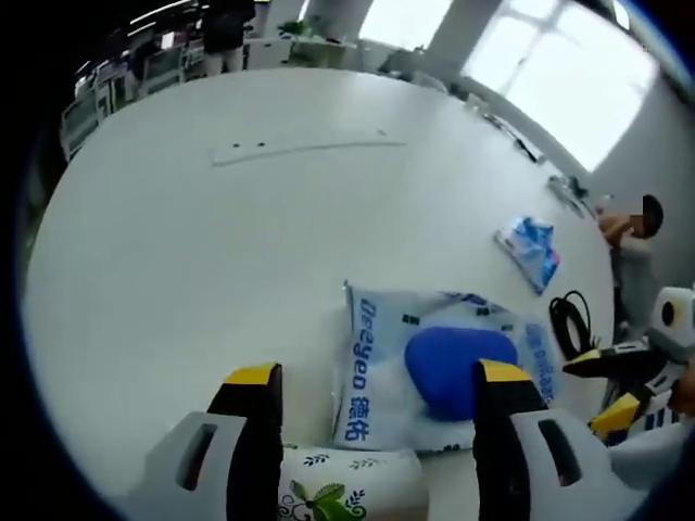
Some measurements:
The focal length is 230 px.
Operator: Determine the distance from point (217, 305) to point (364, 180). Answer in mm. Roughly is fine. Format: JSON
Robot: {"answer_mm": 199}
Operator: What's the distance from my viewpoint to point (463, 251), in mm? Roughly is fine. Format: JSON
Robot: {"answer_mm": 239}
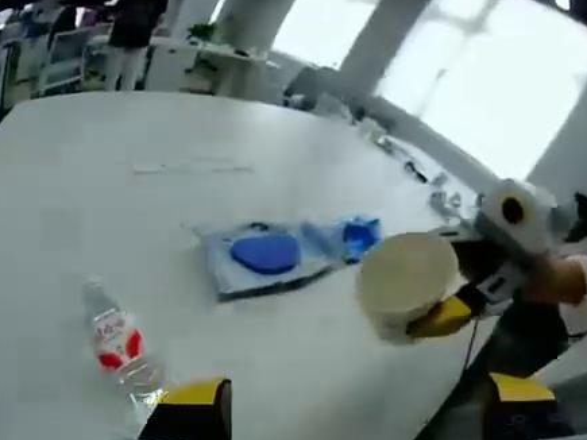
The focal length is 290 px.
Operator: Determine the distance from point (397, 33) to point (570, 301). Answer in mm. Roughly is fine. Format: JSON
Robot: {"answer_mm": 3131}
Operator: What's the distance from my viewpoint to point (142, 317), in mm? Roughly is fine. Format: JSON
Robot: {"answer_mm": 271}
